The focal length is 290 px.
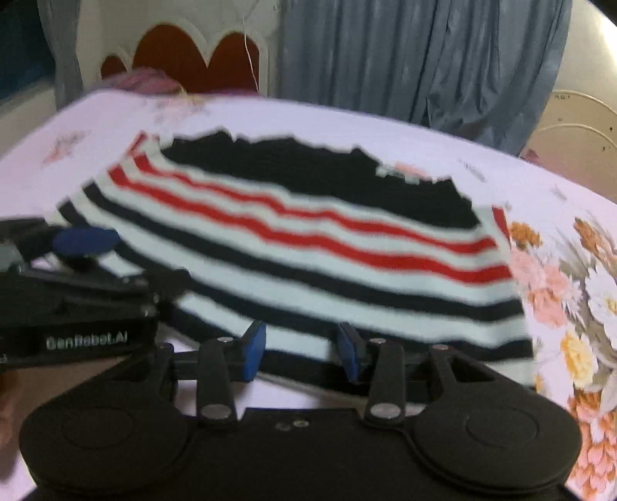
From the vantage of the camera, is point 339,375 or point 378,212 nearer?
point 339,375

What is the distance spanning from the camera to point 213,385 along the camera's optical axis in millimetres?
68

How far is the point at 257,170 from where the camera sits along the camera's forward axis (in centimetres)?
30.5

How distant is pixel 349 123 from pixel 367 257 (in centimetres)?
33.6

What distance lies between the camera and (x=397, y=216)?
0.826 feet

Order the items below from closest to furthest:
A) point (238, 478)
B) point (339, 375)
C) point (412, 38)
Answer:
point (238, 478), point (339, 375), point (412, 38)

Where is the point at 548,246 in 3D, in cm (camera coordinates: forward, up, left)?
(26.9, 2.2, -31.5)

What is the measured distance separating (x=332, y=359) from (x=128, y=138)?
1.503ft

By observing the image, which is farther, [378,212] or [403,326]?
[378,212]

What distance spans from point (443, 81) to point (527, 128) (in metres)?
0.496

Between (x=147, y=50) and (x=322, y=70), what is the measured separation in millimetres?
1206

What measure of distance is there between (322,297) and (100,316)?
0.438 ft

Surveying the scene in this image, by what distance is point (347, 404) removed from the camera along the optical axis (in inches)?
5.76

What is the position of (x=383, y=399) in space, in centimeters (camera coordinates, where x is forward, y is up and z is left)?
(6.2, -3.3, -1.9)

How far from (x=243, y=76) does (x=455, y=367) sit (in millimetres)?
1748

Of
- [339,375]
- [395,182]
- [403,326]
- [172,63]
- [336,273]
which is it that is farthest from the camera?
[172,63]

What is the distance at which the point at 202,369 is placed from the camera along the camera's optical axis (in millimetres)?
78

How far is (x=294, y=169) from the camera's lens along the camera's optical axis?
0.319m

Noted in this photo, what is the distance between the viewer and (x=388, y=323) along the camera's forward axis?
0.179 metres

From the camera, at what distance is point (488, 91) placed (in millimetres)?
964

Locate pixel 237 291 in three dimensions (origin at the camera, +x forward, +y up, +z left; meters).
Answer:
(0.188, -0.018, 0.044)

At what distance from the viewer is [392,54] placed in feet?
3.613
